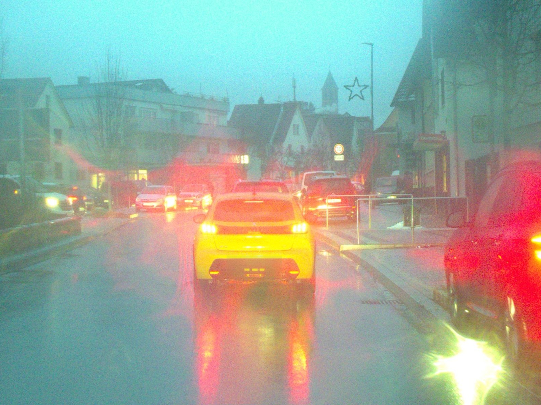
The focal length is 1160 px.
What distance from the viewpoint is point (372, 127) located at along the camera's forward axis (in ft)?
225

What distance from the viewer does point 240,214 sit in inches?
606

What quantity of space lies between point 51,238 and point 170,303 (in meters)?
14.0

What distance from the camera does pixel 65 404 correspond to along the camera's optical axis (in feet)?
26.1

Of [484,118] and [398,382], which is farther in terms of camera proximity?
[484,118]

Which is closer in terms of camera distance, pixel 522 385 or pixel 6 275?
pixel 522 385

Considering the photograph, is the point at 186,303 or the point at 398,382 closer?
the point at 398,382

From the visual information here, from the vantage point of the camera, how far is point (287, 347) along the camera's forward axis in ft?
50.6

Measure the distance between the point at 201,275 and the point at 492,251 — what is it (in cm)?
595

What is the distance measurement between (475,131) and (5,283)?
77.4ft

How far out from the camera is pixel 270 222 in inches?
607

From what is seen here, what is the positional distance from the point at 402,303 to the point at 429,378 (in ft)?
19.6

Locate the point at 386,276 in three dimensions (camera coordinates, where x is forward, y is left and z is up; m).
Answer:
(18.94, -1.89, -1.21)

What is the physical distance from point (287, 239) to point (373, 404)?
7.32 m

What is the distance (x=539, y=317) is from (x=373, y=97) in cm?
5169

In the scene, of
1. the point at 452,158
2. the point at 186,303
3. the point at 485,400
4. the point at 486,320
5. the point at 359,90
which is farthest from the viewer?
the point at 359,90

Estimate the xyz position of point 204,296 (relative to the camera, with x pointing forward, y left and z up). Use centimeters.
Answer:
(1543, 88, -125)

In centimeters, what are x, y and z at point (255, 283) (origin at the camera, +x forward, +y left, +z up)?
(1535, 20, -107)

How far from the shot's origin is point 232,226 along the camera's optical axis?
15.5m

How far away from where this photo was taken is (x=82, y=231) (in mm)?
34467

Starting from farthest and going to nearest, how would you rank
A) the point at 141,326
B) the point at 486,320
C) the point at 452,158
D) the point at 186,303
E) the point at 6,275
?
1. the point at 452,158
2. the point at 6,275
3. the point at 186,303
4. the point at 141,326
5. the point at 486,320

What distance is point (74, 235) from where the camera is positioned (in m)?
32.6

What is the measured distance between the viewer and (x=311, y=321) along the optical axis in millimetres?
15421
